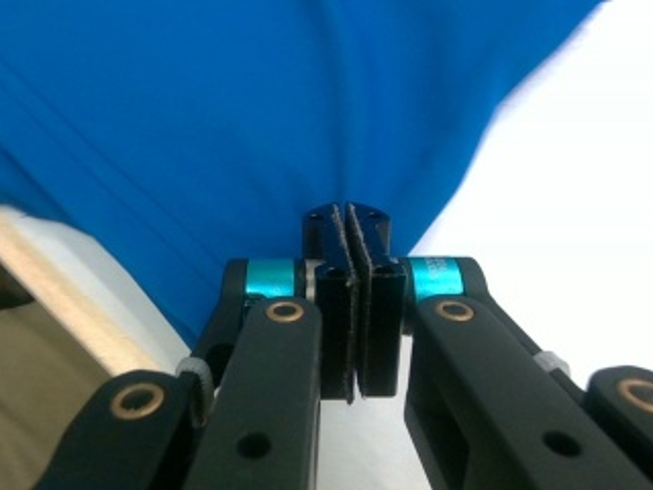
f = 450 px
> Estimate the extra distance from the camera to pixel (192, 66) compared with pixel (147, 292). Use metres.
Pixel (192, 66) is 0.026 m farther back.
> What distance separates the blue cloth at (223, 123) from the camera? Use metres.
0.178 m.
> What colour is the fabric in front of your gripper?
The fabric is blue.
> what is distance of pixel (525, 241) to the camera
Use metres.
Looks like 0.184 m.
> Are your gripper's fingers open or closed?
My gripper's fingers are closed, or very nearly so.
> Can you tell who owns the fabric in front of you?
No, I can't tell who owns the fabric from this photo.
